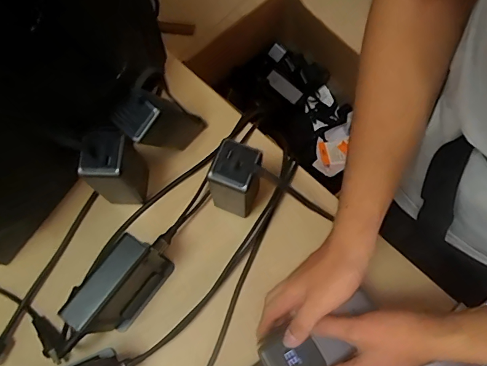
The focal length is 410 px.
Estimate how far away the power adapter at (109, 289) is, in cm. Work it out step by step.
Edges: (148, 243), (77, 332)
Real size ≈ 13.1 cm
Size in the image = √((148 - 77)² + (332 - 243)²) = 114 px
Depth = focal length × real size / size in the image = 410 × 13.1 / 114 = 47.1 cm
